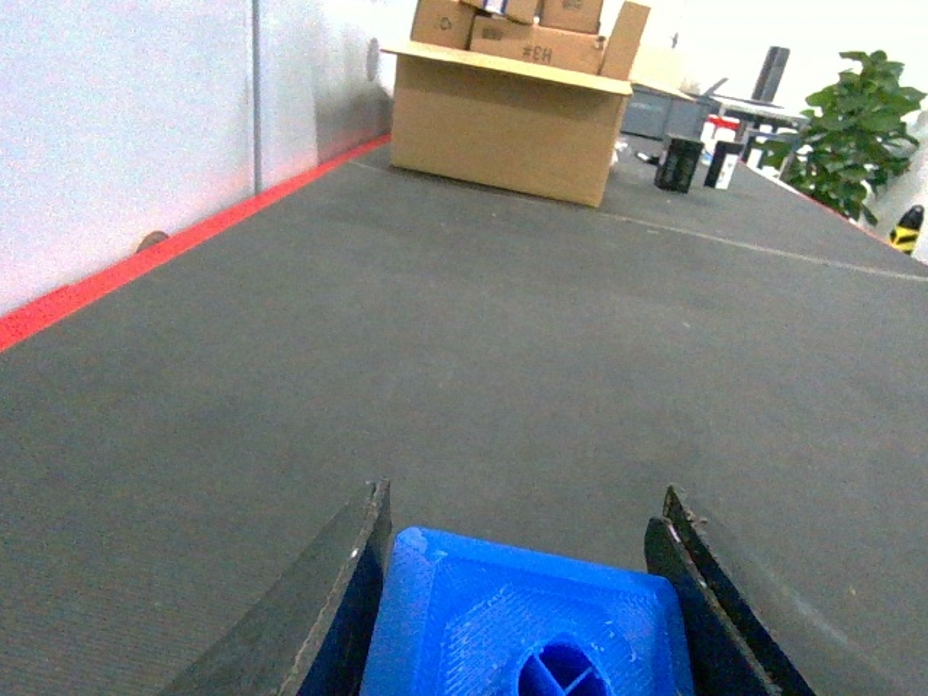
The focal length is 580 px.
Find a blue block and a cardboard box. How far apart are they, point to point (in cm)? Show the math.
Blue block: pixel (482, 616), depth ≈ 7.0 cm
Cardboard box: pixel (498, 36), depth ≈ 115.5 cm
Difference in the image plane ≈ 68.0 cm
Depth difference = 115.5 - 7.0 = 108.5 cm
Total distance = √(difference in the image plane² + depth difference²) = √(68.0² + 108.5²) = 128.0 cm
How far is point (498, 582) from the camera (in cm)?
7.4
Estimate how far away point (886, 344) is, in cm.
82.1
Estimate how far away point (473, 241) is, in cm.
92.3
